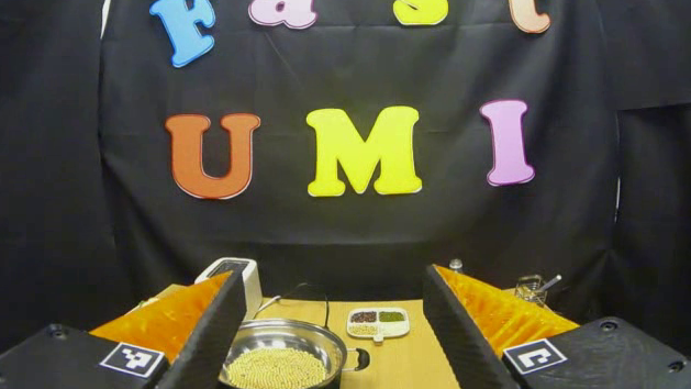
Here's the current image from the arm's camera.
> How far is the small divided dish at column 378, row 323 from where the picture was taken? A rough figure will do. Write numbers in words.
Eighty-three centimetres.
> I'm checking: point column 606, row 269 further than 50 centimetres from the camera? Return a boolean.
True
> I want to know how far point column 70, row 255 is from the camera. A rough figure will do. Write numbers in words.
Eighty-five centimetres.
> is point column 593, row 313 further away than 200 centimetres from cam
Return a boolean.
False
> How far into the scene is point column 262, row 35, counting from the camera? A rough figure will do. Write numbers in words.
Ninety-three centimetres.
> Tell me how far it is between the small divided dish at column 378, row 323 and point column 70, row 255. A rough figure will do. Write numbers in words.
Ninety-three centimetres.
> From the camera, how far is point column 486, row 207? A rough figure will do. Write numbers in words.
One hundred one centimetres.
> What is the distance between the camera and point column 164, row 221? A rough figure will do. Write numbers in words.
One hundred one centimetres.
